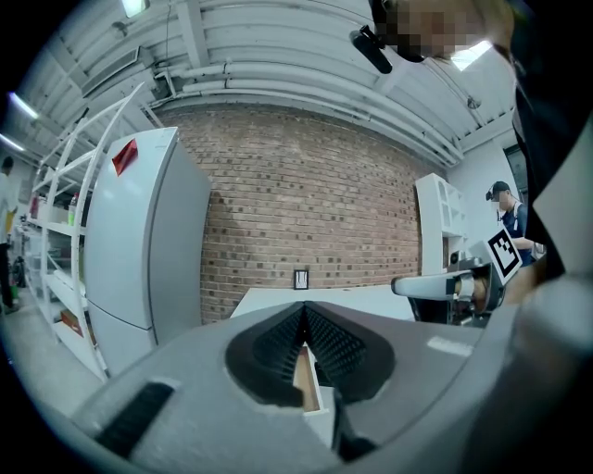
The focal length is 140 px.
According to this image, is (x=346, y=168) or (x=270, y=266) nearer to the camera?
(x=270, y=266)

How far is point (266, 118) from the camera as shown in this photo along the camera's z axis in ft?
3.741

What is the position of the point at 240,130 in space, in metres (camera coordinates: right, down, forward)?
(-0.555, -0.974, 1.076)

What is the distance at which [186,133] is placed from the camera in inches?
38.09

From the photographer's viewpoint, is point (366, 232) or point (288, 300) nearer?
point (288, 300)

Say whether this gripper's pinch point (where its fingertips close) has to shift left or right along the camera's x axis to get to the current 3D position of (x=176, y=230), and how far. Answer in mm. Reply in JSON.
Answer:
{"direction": "left", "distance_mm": 628}

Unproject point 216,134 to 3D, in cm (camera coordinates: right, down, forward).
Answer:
(-77.9, -93.8, 102.9)

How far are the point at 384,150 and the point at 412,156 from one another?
0.593 m

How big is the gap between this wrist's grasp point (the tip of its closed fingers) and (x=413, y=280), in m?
0.138

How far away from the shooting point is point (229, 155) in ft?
3.401

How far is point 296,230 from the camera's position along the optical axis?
3.569 feet

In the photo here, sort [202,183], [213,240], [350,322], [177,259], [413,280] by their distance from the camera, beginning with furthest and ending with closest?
[213,240]
[202,183]
[177,259]
[413,280]
[350,322]

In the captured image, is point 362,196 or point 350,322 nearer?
point 350,322

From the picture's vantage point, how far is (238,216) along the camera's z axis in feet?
3.318

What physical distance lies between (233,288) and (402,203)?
1.864 meters

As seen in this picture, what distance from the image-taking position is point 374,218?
1248 mm

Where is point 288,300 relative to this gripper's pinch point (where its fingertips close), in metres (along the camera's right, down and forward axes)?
(-0.075, 0.339, 0.679)

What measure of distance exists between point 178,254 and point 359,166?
1633 mm

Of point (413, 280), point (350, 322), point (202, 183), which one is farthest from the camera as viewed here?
point (202, 183)

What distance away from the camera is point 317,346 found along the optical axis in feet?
0.294

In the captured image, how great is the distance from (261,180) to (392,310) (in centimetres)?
124.6

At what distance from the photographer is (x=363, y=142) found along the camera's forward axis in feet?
4.388

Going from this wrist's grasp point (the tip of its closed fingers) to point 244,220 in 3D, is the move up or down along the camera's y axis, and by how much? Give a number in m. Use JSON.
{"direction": "up", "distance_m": 0.160}

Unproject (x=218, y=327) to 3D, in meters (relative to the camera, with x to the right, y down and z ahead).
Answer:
(-0.045, 0.051, 0.062)

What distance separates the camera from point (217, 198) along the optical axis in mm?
990

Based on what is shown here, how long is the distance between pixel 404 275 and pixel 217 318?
5.915 ft

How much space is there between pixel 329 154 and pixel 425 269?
1.589 meters
